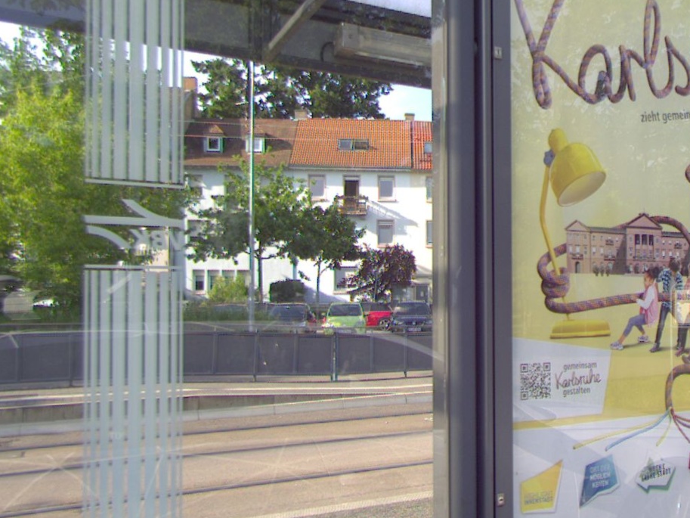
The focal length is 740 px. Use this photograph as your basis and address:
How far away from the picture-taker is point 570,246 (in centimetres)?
176

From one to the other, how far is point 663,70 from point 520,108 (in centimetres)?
58

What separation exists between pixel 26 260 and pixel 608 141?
1344 millimetres

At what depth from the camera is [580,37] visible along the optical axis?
181 cm

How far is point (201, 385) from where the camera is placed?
10.7 m

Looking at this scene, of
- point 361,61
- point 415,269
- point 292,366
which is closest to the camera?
point 415,269

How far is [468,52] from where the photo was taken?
1605 millimetres

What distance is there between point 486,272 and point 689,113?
3.00 ft

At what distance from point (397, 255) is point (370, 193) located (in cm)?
15

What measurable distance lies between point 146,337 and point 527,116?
38.9 feet

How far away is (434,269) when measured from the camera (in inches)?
64.2

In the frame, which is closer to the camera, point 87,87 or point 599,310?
point 87,87

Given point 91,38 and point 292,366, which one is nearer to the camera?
point 91,38

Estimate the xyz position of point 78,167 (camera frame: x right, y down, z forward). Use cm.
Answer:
(-48, -16, 152)

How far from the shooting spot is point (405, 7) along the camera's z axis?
1.69 metres

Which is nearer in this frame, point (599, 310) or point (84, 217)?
point (84, 217)

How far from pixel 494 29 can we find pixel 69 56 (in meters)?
0.93

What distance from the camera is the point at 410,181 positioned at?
1.68 meters

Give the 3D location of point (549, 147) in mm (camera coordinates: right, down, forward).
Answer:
(523, -275, 1845)

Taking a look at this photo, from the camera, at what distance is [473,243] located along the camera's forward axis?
5.14 ft

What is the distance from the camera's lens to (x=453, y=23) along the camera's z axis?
1.64 meters

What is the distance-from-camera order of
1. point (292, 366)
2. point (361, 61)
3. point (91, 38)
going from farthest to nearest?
point (292, 366), point (361, 61), point (91, 38)

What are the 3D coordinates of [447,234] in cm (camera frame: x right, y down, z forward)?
(22, -5, 159)
